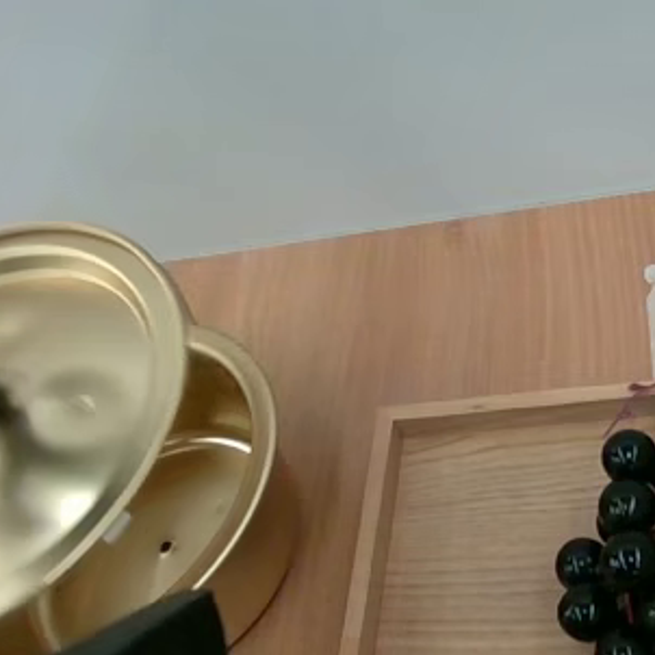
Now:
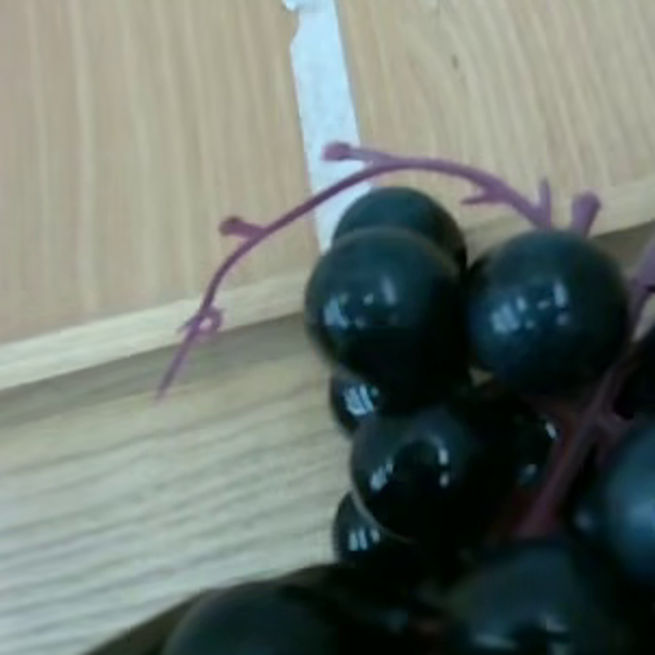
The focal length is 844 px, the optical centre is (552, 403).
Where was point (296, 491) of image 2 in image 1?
hidden
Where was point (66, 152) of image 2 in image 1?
[539, 326]
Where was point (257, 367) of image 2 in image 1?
[628, 419]
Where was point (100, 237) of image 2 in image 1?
[553, 363]
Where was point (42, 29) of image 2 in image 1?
[532, 274]
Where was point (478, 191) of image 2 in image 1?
out of view
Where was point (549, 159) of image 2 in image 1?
out of view
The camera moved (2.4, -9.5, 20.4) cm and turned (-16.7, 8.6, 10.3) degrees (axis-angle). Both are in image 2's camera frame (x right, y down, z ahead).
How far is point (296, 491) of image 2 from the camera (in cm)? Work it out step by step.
Same point in image 1: hidden, so can't triangulate
Estimated depth ≈ 14.9 cm
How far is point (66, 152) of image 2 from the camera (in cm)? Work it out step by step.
Same point in image 1: (539, 326)
Lens distortion: too large to triangulate
Estimated depth ≈ 18.8 cm
